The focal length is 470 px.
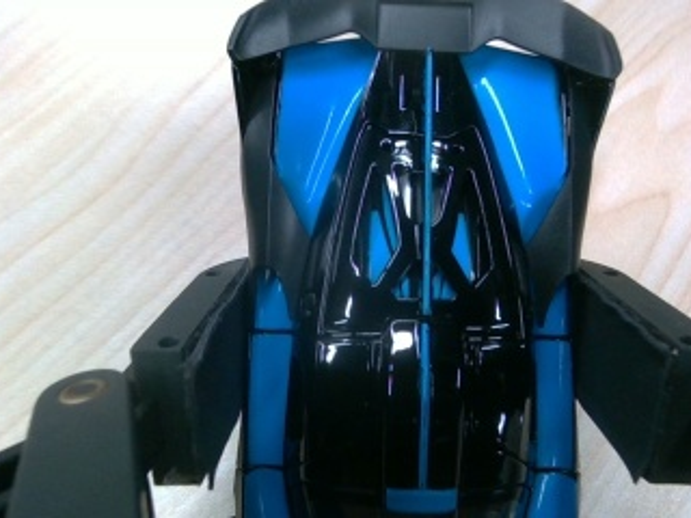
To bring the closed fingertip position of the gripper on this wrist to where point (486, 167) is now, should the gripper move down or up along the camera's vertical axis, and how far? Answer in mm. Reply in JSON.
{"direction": "up", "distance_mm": 23}

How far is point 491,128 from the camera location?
7.8cm

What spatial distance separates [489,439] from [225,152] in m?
0.111

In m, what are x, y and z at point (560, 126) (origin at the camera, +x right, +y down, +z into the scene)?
(0.037, -0.023, 0.079)

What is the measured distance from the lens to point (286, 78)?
81mm

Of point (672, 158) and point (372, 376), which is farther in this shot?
point (672, 158)

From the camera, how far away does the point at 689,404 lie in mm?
64

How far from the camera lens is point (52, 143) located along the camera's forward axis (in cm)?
14.7

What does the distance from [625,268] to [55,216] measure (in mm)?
167

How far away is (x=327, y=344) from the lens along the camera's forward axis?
0.252 ft

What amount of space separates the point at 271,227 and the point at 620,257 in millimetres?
105

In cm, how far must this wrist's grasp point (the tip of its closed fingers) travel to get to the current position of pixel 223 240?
5.6

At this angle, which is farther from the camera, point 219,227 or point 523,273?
point 219,227

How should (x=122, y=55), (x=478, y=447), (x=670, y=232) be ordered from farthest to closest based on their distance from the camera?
(x=122, y=55) > (x=670, y=232) > (x=478, y=447)

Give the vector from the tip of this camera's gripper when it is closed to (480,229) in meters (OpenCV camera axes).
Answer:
(0.009, -0.012, -0.035)

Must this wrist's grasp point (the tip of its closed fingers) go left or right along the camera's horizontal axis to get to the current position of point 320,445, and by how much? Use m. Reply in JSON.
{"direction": "left", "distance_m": 0.017}

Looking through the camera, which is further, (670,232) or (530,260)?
(670,232)

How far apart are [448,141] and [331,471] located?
5.8 cm

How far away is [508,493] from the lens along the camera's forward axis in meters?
0.075

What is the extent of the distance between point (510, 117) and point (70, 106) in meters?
0.138

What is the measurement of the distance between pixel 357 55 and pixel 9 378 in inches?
4.88

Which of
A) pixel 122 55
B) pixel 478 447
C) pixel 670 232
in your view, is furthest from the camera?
pixel 122 55

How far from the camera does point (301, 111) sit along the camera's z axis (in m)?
0.080

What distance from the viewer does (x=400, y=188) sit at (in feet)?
0.256

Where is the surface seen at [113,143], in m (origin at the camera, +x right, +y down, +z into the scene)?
(-0.072, -0.036, 0.147)

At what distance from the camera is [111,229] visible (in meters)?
0.139

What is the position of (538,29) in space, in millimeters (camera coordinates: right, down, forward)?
(33, -39, 78)
